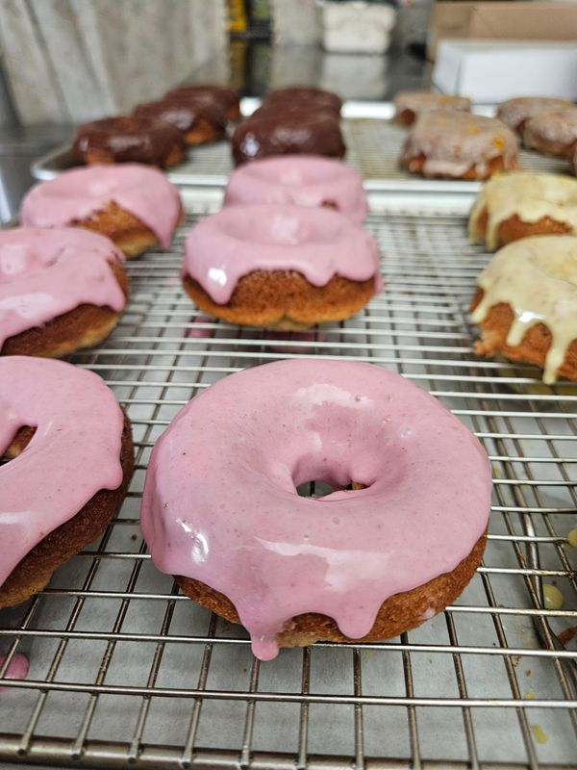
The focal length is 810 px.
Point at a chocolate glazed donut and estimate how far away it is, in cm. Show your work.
Position in the image: (128, 141)
Opposite edges: (73, 141), (184, 142)
Size in the image = √((184 − 73)² + (142 − 141)²) = 111 px
Actual size ≈ 8.7 cm
Distance = focal length × actual size ÷ size in the image = 810 × 8.7 ÷ 111 = 63.5 cm
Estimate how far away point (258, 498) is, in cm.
33.9
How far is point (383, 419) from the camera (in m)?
0.377
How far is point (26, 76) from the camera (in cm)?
71.6
